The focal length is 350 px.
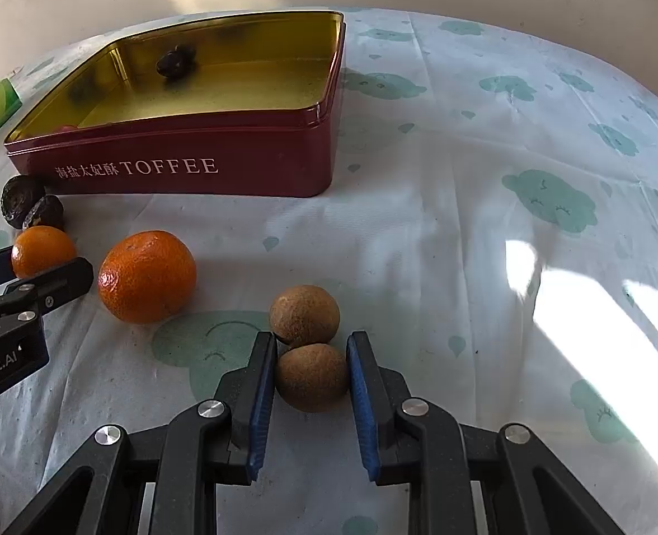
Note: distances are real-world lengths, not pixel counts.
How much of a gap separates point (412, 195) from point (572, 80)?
32.6 cm

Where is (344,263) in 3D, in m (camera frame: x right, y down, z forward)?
(0.007, -0.002, 0.151)

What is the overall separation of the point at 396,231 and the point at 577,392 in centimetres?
11.4

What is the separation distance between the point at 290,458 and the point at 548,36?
2.271ft

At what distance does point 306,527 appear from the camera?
3.65 inches

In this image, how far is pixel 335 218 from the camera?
0.17 metres

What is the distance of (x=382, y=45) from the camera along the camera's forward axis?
29.5cm

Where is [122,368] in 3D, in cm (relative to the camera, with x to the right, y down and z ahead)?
(-8.7, 4.4, 12.4)

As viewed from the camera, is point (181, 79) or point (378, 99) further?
point (181, 79)

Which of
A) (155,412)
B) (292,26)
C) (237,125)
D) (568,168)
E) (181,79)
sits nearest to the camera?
(155,412)

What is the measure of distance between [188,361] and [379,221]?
4.18 inches

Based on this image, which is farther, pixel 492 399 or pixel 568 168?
pixel 568 168

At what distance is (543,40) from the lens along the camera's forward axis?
13.78 inches

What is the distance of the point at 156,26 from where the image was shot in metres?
0.39

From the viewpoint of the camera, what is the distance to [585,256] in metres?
0.15

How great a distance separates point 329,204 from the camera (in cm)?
17.1

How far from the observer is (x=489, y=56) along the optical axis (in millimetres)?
294

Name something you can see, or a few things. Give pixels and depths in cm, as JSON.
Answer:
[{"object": "brown longan", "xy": [312, 377], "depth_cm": 10.2}]
